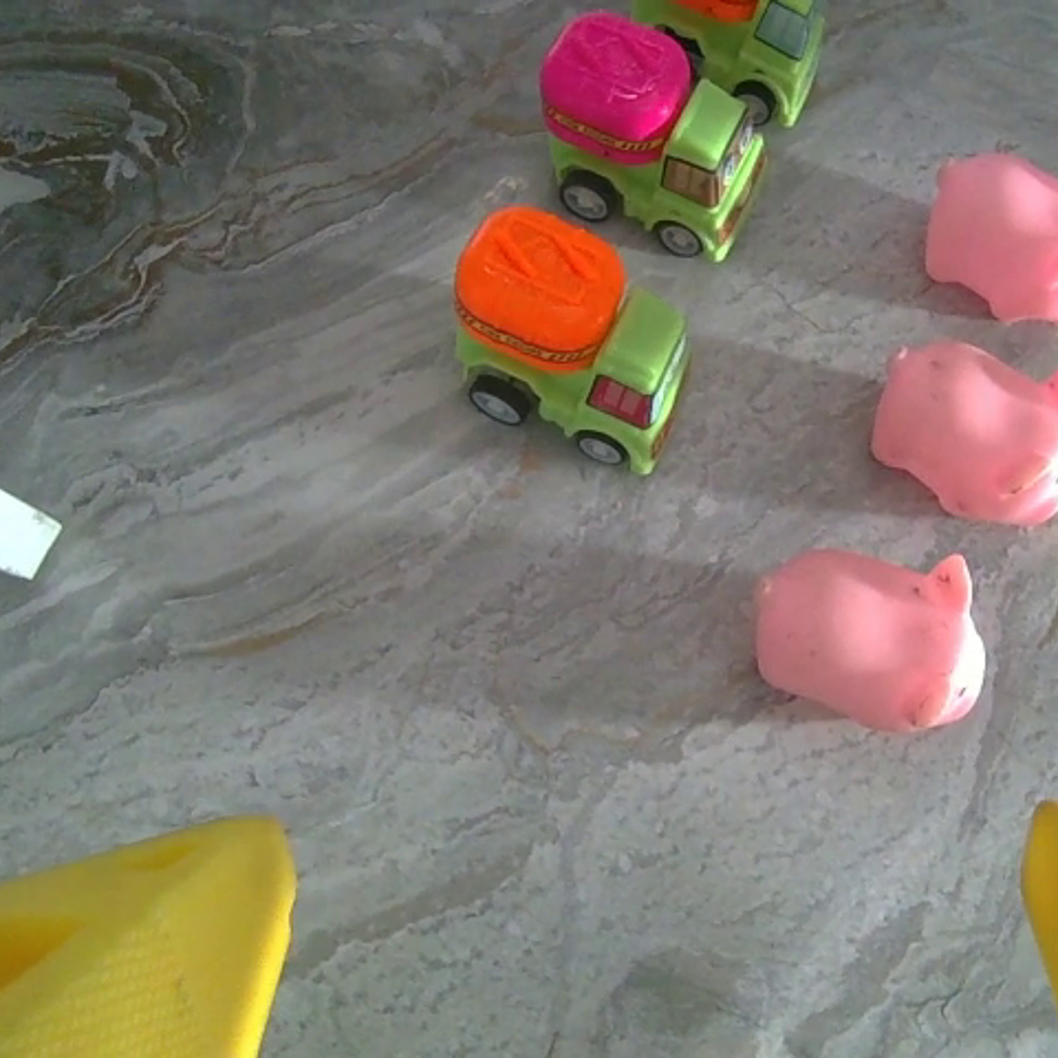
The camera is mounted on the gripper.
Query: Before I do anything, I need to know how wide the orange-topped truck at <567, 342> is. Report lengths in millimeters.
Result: Roughly 46 mm
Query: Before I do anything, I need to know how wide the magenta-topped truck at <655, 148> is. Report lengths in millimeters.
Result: Roughly 50 mm
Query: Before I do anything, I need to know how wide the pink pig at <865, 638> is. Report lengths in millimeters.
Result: Roughly 41 mm
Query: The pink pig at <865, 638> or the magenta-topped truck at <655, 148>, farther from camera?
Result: The magenta-topped truck
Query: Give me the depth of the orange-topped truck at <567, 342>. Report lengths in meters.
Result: Roughly 0.156 m
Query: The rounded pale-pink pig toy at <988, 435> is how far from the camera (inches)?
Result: Roughly 6.7 in
